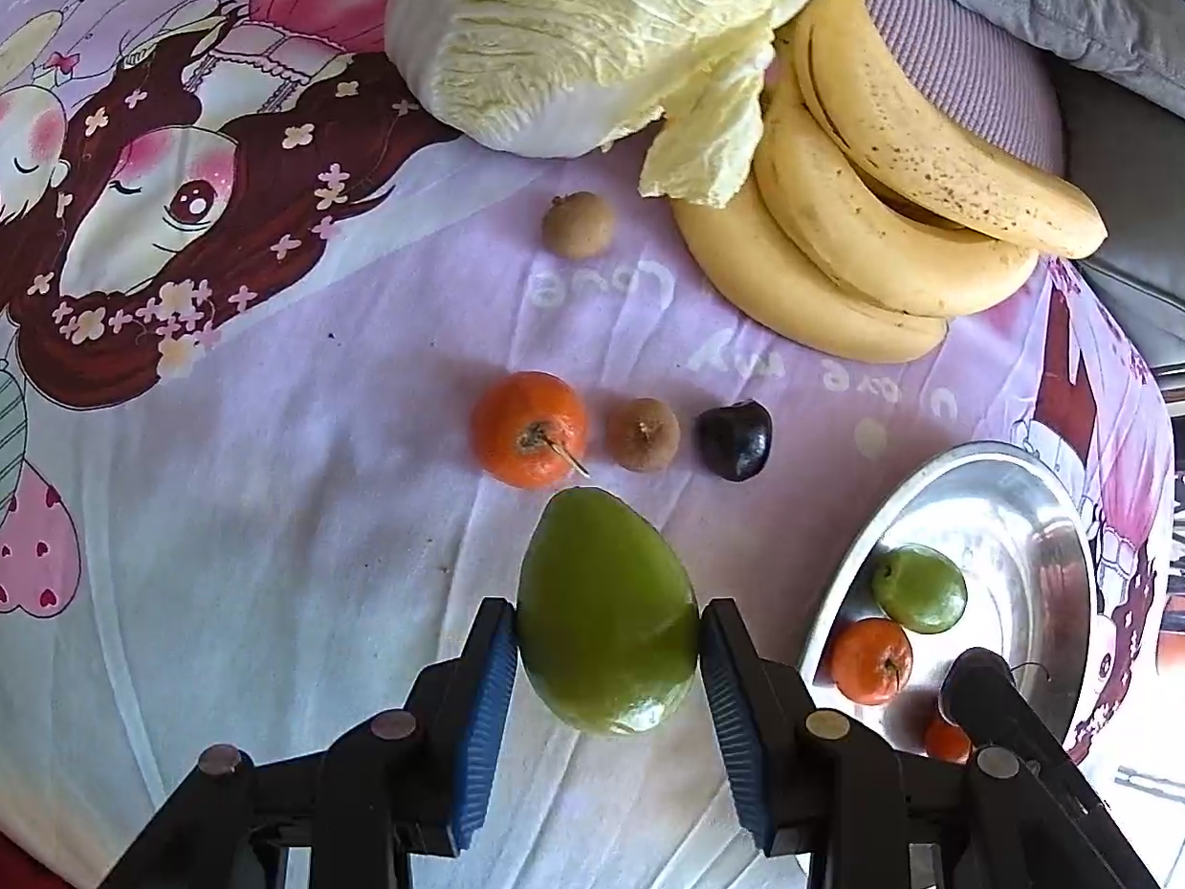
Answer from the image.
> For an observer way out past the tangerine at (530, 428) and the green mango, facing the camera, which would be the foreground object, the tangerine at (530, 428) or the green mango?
the tangerine
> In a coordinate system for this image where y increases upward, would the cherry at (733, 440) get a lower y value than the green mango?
no
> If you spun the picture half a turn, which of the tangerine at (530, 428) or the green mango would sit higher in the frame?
the green mango
